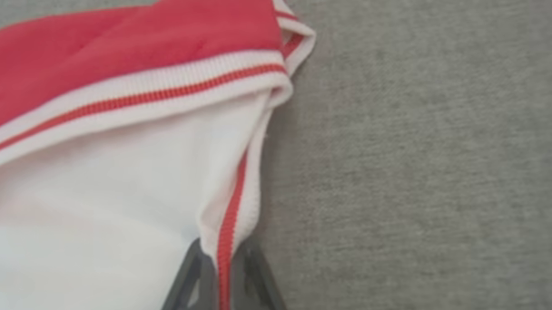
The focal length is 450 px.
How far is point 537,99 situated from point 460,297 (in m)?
0.057

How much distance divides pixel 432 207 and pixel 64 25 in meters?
0.127

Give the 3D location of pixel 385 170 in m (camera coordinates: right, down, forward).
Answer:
(0.026, 0.004, 0.110)

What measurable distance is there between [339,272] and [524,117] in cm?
6.0

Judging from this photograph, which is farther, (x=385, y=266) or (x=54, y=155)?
(x=54, y=155)

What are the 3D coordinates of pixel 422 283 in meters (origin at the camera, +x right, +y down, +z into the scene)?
(0.031, 0.027, 0.093)

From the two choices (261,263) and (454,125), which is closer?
(261,263)

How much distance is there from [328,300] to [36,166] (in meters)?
0.086

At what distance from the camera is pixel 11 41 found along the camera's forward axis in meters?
0.146

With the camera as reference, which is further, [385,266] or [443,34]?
[443,34]

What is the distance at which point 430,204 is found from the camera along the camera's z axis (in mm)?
103

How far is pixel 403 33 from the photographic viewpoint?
0.137 metres

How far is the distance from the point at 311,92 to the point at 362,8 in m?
0.036

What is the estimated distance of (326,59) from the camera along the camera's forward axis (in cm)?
13.5

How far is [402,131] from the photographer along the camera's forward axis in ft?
0.382

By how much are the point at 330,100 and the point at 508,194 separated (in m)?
0.050

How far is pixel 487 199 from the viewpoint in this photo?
0.336 feet

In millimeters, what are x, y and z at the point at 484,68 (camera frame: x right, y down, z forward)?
(54, -22, 125)

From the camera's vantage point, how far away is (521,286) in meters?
0.090

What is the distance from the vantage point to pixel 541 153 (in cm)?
10.8

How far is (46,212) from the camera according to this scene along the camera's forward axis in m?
0.111
